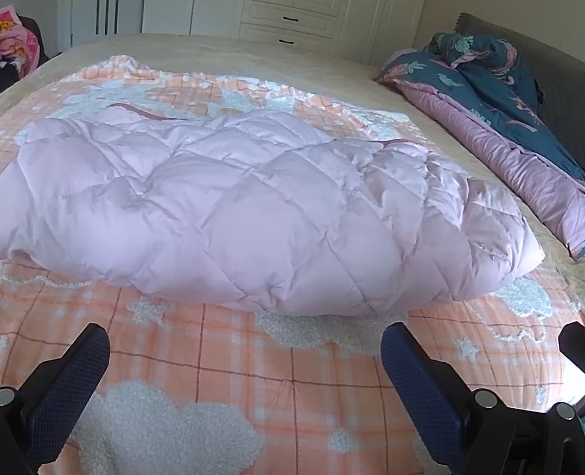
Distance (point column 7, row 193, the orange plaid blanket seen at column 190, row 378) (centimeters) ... 18.8
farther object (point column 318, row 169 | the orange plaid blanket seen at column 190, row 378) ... point column 318, row 169
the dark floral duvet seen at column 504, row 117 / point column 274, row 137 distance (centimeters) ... 97.2
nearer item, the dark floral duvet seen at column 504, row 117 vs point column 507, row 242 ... point column 507, row 242
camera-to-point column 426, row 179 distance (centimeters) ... 37.8
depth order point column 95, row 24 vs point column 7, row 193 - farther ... point column 95, row 24
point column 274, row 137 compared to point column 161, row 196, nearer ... point column 161, row 196
